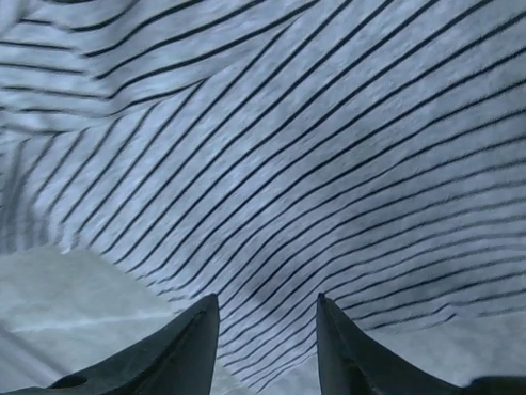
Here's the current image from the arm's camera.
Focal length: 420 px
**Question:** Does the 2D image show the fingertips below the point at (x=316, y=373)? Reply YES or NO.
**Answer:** NO.

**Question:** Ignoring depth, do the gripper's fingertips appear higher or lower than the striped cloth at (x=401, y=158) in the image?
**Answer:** The gripper's fingertips are lower in the image.

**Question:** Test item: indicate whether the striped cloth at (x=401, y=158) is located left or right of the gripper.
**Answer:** The answer is right.

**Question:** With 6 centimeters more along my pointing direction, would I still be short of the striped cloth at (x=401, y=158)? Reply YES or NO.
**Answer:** NO

